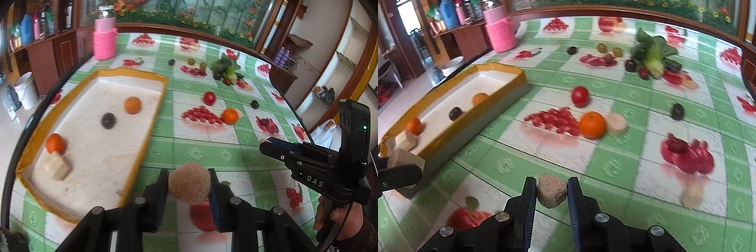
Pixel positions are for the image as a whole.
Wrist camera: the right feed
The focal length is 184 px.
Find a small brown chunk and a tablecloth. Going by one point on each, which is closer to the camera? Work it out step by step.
Small brown chunk: pixel (551, 194), depth: about 11.2 cm
Tablecloth: pixel (640, 219), depth: about 15.4 cm
Comparison: 11.2 < 15.4
Answer: small brown chunk
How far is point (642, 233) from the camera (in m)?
0.07
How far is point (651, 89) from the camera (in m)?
0.28
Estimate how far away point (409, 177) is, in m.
0.12
